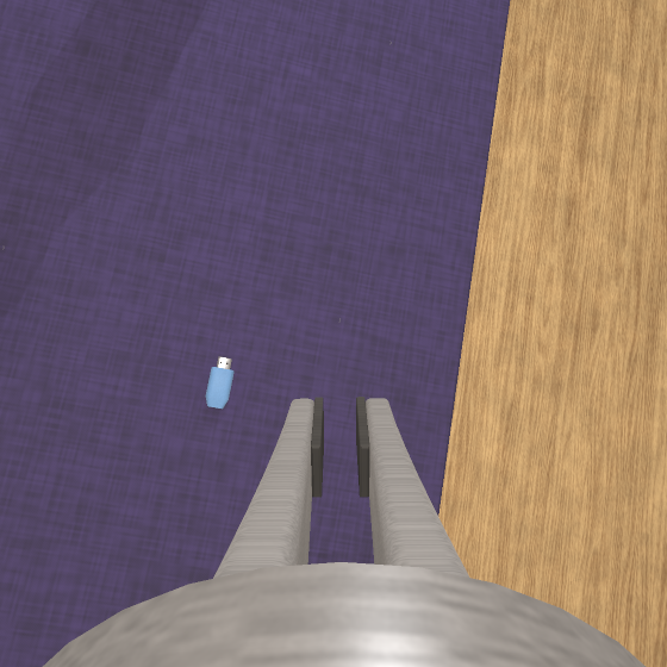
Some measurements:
| true distance the surface at (534, 542) to the surface at (200, 78) | 1016 mm |
| distance camera to the plug at (219, 384) | 337 mm |
| the surface at (4, 565) range from camera | 308 mm |
| viewer distance to the surface at (569, 74) | 1254 mm |
| depth order the surface at (332, 324) vs the surface at (534, 542) - farther | The surface at (534, 542) |
| the surface at (522, 124) depth estimate | 1212 mm |
| depth of the surface at (597, 388) | 1140 mm |
